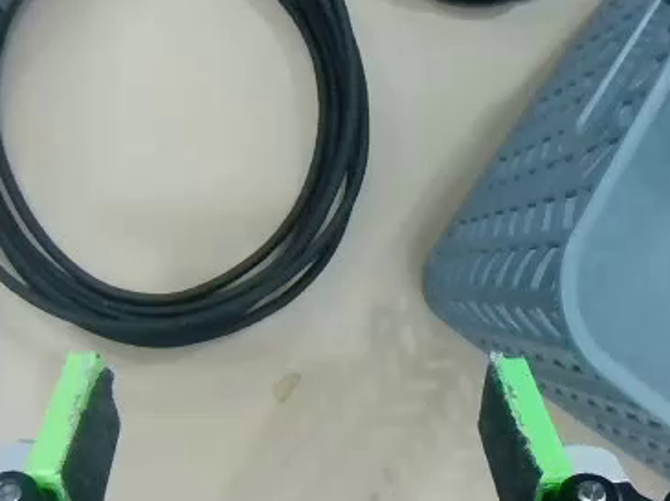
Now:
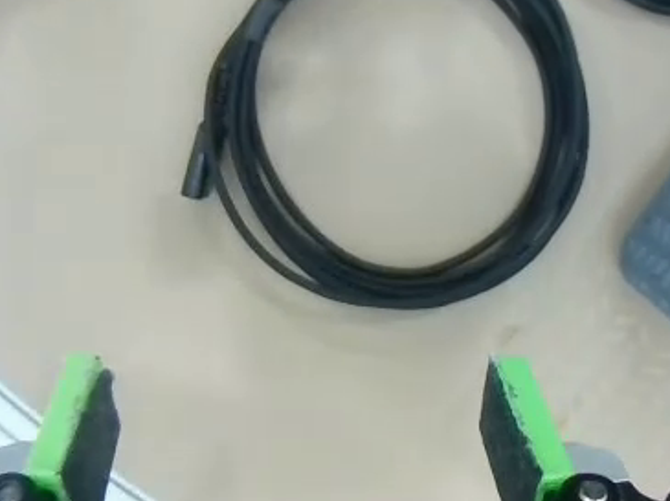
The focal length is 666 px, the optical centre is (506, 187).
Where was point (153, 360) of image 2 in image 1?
out of view
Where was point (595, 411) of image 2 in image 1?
[418, 485]
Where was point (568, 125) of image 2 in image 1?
[345, 110]
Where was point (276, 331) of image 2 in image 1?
[8, 373]
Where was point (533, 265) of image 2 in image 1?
[315, 290]
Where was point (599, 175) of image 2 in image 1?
[389, 179]
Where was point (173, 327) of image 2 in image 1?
out of view
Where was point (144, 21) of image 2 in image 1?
out of view
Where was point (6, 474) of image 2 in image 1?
on the gripper
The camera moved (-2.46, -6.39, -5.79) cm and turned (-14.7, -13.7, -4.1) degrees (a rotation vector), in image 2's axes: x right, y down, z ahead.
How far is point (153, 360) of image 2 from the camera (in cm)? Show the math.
Same point in image 1: out of view, so can't triangulate
Depth ≈ 27.7 cm
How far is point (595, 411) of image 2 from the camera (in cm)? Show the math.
Same point in image 1: (418, 485)
Lens distortion: too large to triangulate
Depth ≈ 32.6 cm
